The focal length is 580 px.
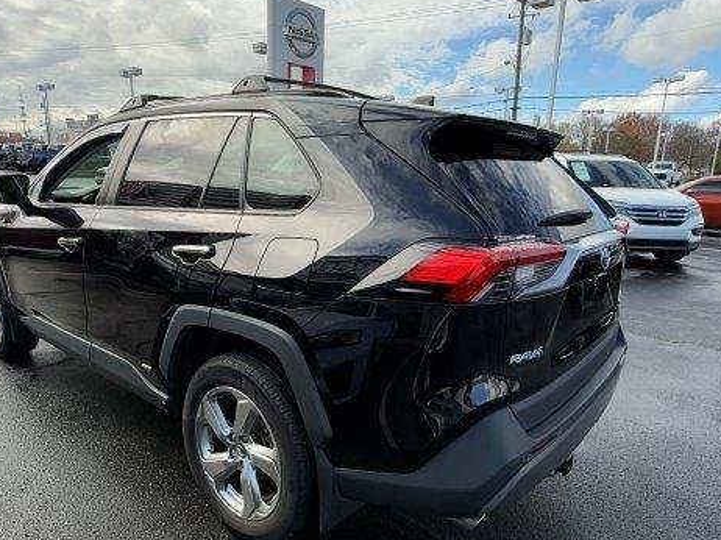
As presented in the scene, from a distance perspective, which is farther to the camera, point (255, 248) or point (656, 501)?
point (656, 501)

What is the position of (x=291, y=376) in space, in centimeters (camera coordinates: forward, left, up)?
(206, 25, -38)

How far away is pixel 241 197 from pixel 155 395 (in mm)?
1105

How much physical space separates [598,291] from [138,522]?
2.27 meters

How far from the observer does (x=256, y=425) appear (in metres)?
2.36

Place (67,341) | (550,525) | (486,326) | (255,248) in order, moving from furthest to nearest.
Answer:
(67,341) → (550,525) → (255,248) → (486,326)

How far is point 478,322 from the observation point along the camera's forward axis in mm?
1821

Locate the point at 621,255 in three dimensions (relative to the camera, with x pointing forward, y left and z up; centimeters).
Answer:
(286, -128, 7)

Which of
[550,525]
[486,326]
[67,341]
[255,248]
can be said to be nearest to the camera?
[486,326]

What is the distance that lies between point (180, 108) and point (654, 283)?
7.46 meters

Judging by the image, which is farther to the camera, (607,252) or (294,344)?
(607,252)

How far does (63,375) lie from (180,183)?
2.30m

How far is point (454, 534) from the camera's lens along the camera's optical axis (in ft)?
8.43

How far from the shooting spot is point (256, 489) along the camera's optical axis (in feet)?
7.79

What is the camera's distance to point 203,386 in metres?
2.47

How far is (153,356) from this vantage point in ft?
8.99

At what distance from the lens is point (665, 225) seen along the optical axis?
922 centimetres

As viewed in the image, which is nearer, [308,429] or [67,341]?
[308,429]

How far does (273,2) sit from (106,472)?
11953 mm

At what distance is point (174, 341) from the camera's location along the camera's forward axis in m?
2.53

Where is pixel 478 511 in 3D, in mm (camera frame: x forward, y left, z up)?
(1849, -376, -772)

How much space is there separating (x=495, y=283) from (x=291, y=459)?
3.28ft

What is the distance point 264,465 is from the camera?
7.55ft
